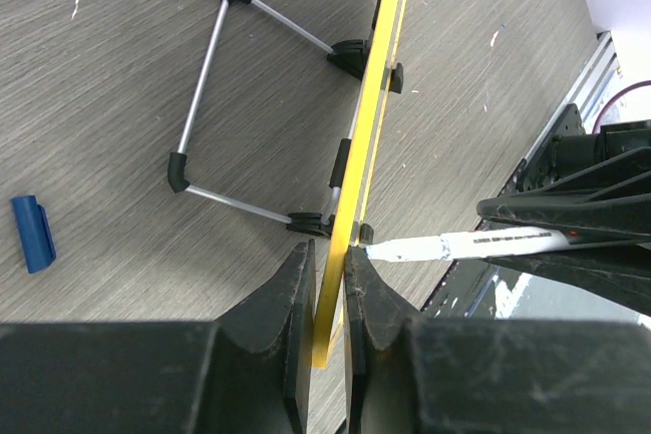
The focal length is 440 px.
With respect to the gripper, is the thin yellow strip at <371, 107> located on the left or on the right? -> right
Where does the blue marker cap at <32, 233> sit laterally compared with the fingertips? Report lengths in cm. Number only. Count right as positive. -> -16.1
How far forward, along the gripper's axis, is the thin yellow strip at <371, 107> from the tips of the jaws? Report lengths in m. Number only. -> 0.034
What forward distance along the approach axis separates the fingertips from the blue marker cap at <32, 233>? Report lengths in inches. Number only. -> 2.1
